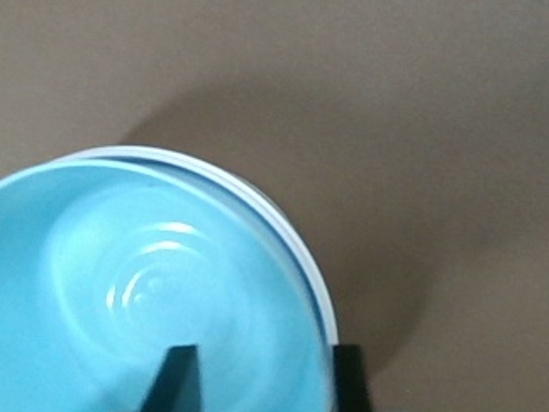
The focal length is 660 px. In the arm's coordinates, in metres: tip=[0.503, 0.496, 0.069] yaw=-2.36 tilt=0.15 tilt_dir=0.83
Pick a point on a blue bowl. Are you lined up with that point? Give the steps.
Blue bowl: at (87, 265)
Spot straight below the gripper: (289, 321)
Error right in the picture ≈ -0.064 m
Error up in the picture ≈ 0.016 m
Picture right, in the arm's axes = (cos(yaw), sin(yaw)) = (cos(-2.36), sin(-2.36)) = (-0.710, -0.704)
Picture up, in the arm's axes = (-sin(yaw), cos(yaw)) = (0.704, -0.710)
Move = error right · picture right + error up · picture up = -0.064 · (-0.710, -0.704) + 0.016 · (0.704, -0.710) = (0.057, 0.034) m
New position = tip + move = (0.503, 0.496) + (0.057, 0.034) = (0.560, 0.530) m
Length of the move = √(0.057² + 0.034²) = 0.066 m
Lined up (within 0.02 m)? 0.066 ≥ 0.02, so no
